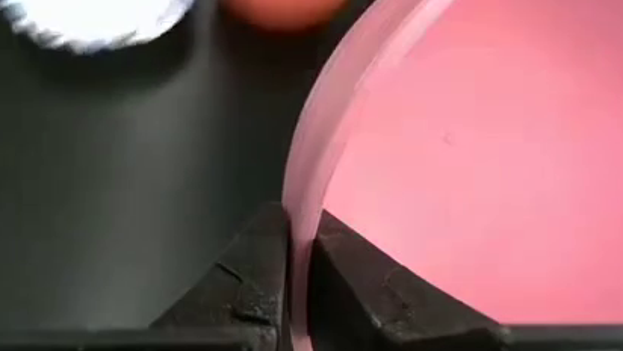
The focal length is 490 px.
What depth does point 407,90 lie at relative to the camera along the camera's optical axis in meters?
0.127

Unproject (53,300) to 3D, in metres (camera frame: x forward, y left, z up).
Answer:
(0.328, 0.179, -0.087)

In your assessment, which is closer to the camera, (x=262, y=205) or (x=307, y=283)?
(x=307, y=283)

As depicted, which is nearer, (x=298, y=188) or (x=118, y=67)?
(x=298, y=188)

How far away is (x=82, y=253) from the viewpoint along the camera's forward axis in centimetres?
34.5

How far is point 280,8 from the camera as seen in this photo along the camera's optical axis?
1.382ft

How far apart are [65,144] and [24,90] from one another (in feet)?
0.208

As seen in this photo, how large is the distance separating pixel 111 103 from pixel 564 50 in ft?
1.142

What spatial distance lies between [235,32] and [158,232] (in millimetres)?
203

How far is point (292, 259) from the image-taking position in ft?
0.309

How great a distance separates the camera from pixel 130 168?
0.378m

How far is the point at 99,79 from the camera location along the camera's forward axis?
401mm

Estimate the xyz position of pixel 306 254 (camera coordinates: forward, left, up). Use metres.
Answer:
(0.093, 0.001, -0.015)

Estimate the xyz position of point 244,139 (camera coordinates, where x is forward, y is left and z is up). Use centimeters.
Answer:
(41.1, 5.7, 3.0)

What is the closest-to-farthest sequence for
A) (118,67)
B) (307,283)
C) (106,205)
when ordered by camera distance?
(307,283) → (106,205) → (118,67)

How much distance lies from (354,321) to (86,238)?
0.327 m

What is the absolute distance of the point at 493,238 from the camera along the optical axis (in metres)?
0.161

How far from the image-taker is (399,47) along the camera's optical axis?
8.6 cm

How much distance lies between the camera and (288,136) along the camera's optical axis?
422 millimetres

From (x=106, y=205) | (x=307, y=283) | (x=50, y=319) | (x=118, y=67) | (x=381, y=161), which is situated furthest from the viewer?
(x=118, y=67)

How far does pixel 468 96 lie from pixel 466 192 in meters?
0.031

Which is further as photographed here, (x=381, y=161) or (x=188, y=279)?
(x=188, y=279)

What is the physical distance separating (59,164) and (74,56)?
103mm
